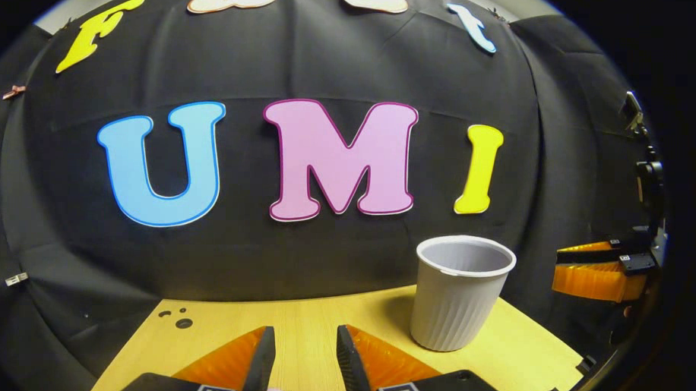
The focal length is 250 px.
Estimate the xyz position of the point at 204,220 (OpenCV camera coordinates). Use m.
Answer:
(-0.329, 0.060, 0.485)

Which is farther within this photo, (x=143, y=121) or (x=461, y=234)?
(x=461, y=234)

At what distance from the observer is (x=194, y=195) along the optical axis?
17.94 inches

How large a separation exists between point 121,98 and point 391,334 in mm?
912

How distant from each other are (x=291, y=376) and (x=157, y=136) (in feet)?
2.13

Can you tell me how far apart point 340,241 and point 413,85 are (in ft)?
1.54

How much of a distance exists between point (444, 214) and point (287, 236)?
0.42 metres

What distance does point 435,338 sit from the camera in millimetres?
425

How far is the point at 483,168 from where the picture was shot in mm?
626

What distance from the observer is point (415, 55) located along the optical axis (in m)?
0.50

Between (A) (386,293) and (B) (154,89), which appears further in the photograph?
(A) (386,293)

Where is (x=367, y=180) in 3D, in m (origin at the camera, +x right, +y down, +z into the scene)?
(0.045, -0.040, 0.560)

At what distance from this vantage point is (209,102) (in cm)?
41.4

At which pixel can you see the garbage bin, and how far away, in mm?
[462, 292], 391 mm

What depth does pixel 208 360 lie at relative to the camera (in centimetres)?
7.8

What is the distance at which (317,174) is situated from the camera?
521 mm

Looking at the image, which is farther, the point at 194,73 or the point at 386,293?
the point at 386,293

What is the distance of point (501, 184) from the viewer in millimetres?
670
